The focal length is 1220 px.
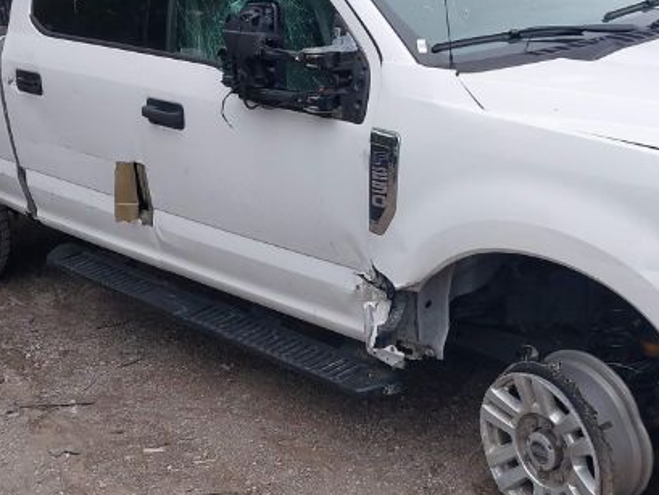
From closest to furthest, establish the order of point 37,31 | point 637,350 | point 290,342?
1. point 637,350
2. point 290,342
3. point 37,31

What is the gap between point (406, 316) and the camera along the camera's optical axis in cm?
416

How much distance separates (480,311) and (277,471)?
968 millimetres

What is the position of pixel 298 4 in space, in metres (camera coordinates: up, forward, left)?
(0.86, 4.34, 0.11)

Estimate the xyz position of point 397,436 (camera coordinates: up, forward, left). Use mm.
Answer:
(-732, 4765, -265)

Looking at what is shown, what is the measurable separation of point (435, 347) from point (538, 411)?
45cm

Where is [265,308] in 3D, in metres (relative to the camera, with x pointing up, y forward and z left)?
(-0.25, 5.07, 0.26)

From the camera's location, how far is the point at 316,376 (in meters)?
4.37

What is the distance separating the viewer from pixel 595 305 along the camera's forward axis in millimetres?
3936

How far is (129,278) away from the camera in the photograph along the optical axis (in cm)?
555

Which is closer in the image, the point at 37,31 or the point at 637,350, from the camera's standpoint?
the point at 637,350

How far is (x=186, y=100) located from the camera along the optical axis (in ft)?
15.4

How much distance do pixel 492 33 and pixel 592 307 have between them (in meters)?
0.99

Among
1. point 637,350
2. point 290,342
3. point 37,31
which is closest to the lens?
point 637,350

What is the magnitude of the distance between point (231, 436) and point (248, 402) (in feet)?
1.02

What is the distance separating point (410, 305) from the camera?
415cm

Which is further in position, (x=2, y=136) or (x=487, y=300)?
(x=2, y=136)

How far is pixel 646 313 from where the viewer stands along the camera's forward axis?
332 centimetres

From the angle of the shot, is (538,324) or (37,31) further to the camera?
(37,31)

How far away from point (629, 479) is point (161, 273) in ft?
9.62

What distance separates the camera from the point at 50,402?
5362 mm

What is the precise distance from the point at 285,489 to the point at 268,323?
761 millimetres

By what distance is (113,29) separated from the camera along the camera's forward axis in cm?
514
